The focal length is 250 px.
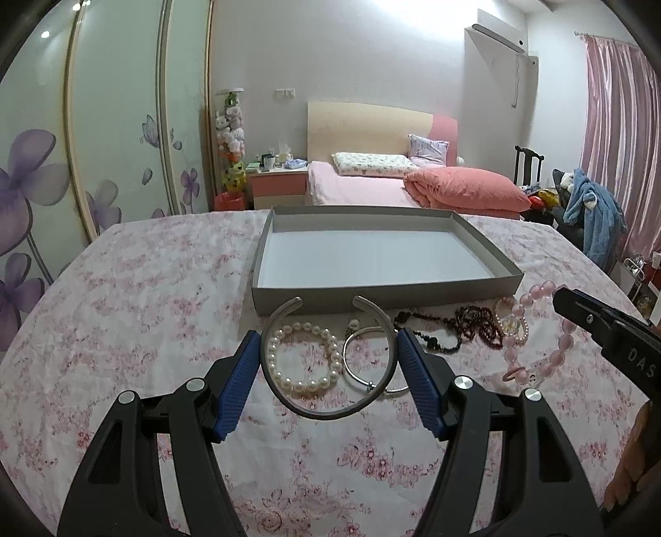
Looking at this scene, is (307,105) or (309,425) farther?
(307,105)

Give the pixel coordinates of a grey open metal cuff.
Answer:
(322,411)

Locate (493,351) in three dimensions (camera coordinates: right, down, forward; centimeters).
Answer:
(16.3, 8.2, 20.5)

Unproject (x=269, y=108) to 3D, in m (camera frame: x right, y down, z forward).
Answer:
(-0.520, -1.382, 1.845)

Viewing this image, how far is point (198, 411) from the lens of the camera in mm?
60

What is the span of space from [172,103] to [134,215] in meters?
0.793

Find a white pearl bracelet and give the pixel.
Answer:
(303, 384)

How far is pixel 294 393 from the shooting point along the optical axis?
176 millimetres

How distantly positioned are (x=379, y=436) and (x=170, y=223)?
48.6 cm

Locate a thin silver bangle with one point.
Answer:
(359, 374)

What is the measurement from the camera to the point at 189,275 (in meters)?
0.290

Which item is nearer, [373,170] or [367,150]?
[373,170]

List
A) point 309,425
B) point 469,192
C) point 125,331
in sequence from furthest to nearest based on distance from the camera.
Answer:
point 469,192, point 125,331, point 309,425

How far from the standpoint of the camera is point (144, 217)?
1.065 m

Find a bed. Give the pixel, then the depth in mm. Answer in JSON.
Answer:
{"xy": [372, 187], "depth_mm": 1600}

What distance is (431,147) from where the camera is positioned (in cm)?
202.0

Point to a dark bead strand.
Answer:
(462, 326)

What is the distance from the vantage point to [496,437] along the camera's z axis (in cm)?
13.3

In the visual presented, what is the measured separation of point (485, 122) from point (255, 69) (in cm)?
237.4

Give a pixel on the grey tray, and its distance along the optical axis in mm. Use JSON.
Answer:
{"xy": [380, 291], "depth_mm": 237}

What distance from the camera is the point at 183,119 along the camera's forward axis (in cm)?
132.9

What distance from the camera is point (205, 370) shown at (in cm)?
18.3

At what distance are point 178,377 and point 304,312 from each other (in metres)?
0.134
